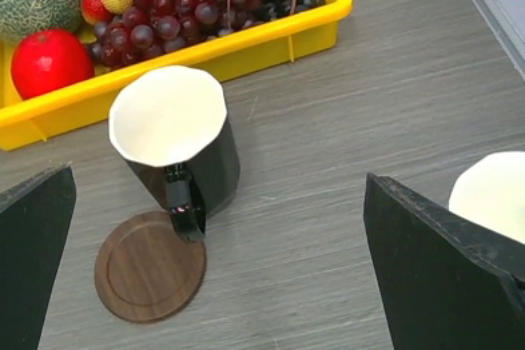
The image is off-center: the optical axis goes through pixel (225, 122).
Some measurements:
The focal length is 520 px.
(1) Please provide the camera-relative position of the black mug as an (x, y, z) triple in cm, using the convention x right, y down, z forward.
Solution: -4.1, 0.0, 37.1
